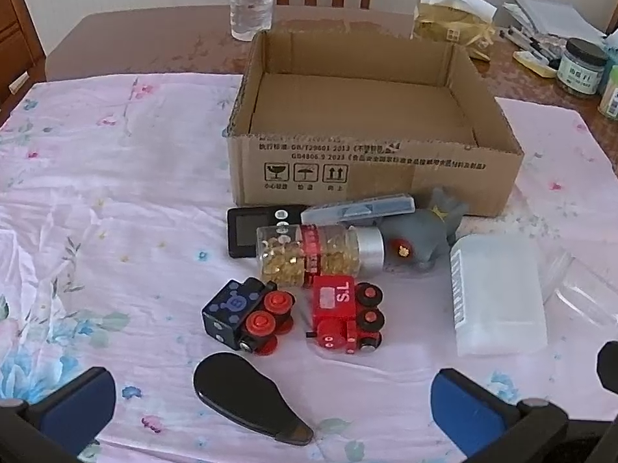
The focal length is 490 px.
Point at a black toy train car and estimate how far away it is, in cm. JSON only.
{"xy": [245, 315], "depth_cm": 31.8}
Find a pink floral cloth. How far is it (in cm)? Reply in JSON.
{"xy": [75, 250], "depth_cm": 38.4}
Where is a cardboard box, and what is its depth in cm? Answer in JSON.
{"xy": [335, 115], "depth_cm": 50.6}
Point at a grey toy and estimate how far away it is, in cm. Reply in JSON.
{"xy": [418, 239], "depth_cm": 35.3}
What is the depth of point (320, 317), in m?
0.32
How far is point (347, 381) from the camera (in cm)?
31.6
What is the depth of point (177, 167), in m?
0.46
